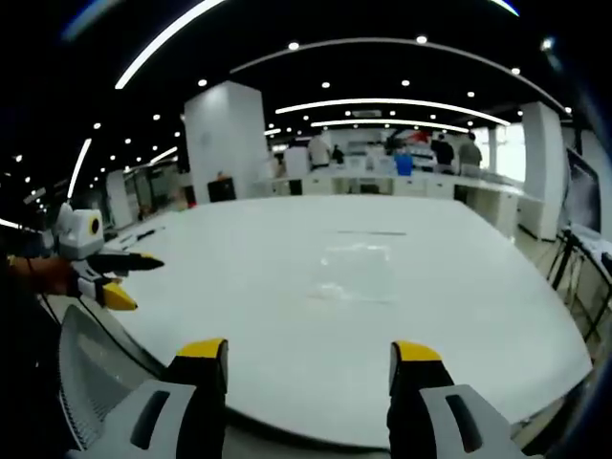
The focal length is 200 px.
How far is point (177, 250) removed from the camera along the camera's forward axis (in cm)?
65.0

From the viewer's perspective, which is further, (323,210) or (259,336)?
(323,210)

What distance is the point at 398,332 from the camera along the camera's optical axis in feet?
0.878

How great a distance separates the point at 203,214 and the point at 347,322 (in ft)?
3.743

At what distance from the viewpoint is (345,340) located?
27.0 centimetres

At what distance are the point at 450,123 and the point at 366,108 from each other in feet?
8.727

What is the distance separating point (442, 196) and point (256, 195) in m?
2.458

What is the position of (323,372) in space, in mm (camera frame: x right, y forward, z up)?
(21, 224, -167)

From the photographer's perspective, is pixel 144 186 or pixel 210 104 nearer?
pixel 210 104

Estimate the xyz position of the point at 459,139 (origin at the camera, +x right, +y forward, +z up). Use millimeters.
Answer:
(4227, 3872, 2902)

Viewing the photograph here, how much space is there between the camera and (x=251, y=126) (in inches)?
96.09

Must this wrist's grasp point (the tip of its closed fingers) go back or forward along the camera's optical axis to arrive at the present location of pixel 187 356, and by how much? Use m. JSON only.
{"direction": "back", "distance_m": 0.054}

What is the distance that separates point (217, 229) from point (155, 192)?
3.954 m

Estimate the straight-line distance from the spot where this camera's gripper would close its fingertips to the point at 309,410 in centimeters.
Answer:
14.4

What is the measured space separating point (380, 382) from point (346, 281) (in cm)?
23.1

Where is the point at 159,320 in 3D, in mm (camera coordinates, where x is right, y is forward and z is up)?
(-303, 311, -159)

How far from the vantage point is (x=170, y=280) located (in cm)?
45.3

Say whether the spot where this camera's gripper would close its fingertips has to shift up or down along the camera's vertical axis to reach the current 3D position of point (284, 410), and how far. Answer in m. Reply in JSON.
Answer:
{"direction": "down", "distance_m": 0.138}

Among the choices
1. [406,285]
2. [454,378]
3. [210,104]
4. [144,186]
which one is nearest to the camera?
[454,378]

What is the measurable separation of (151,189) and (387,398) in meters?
4.798

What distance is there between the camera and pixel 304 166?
239.4 cm

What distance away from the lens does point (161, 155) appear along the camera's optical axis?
324.0cm

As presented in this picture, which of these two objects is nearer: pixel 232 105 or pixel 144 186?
pixel 232 105

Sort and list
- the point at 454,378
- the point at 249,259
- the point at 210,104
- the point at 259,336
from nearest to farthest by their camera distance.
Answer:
the point at 454,378
the point at 259,336
the point at 249,259
the point at 210,104

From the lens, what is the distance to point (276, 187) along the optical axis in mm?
3047

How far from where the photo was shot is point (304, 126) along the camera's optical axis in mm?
4754

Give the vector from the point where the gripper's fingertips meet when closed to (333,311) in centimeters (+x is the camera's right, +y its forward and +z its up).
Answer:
(3.3, 20.4, -6.1)
